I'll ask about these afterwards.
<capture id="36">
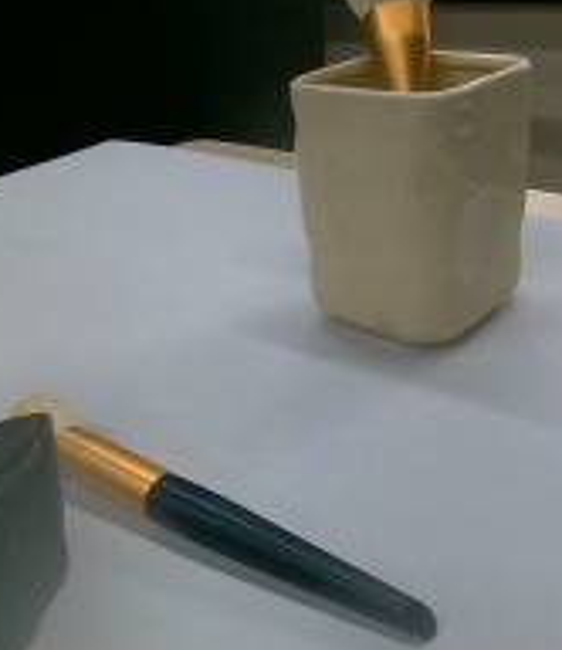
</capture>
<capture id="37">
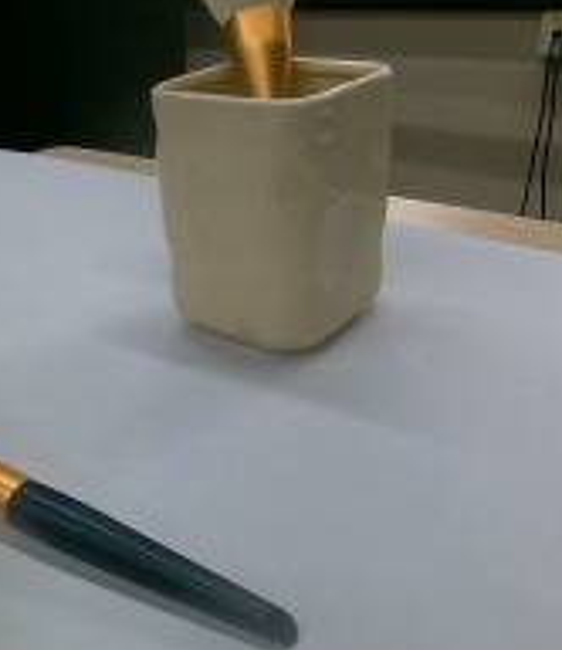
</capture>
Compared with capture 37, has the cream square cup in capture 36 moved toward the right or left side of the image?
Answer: right
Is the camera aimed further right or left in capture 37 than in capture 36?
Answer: right
